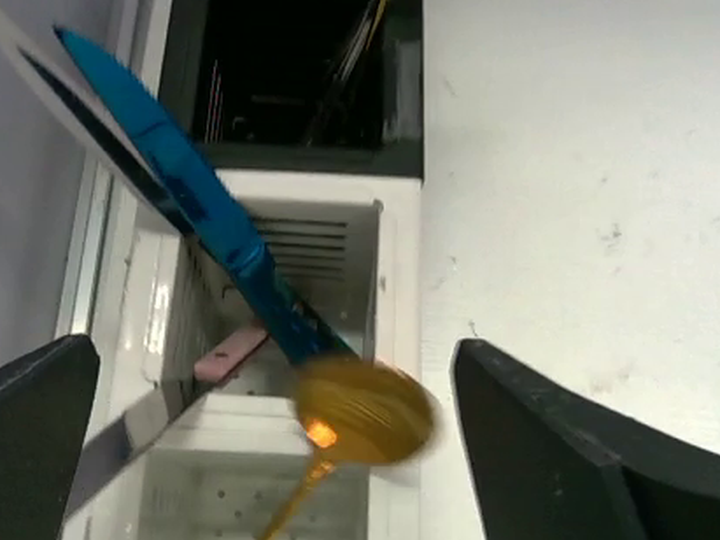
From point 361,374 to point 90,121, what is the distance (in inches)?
4.83

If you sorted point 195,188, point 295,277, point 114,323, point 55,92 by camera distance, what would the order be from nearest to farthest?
point 55,92 < point 195,188 < point 295,277 < point 114,323

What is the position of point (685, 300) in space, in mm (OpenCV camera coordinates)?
(179, 17, 392)

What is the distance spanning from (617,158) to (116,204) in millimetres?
302

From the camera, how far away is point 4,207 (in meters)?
0.338

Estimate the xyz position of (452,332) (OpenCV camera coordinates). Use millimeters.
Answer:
(50, 34, 378)

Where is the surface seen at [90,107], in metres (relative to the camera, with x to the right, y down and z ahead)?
(-0.089, -0.054, 0.220)

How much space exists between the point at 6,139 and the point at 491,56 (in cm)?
29.2

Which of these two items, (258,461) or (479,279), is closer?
(258,461)

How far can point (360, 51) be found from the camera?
0.296 m

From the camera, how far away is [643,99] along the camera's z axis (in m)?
0.436

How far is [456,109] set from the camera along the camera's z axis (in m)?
0.427

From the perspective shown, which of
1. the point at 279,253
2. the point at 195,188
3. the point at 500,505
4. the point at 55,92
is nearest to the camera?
the point at 500,505

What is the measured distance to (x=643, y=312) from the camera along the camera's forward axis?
0.388 m

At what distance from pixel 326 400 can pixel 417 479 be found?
0.128 ft

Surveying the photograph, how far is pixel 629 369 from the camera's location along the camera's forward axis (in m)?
0.377

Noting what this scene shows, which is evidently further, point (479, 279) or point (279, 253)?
point (479, 279)

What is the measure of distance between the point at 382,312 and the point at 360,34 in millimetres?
127

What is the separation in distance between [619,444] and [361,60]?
0.789 ft

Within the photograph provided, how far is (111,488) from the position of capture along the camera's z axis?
21.6 cm

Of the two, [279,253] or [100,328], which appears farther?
[100,328]

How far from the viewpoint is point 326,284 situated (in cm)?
32.7

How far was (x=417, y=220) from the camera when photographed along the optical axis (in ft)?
0.840
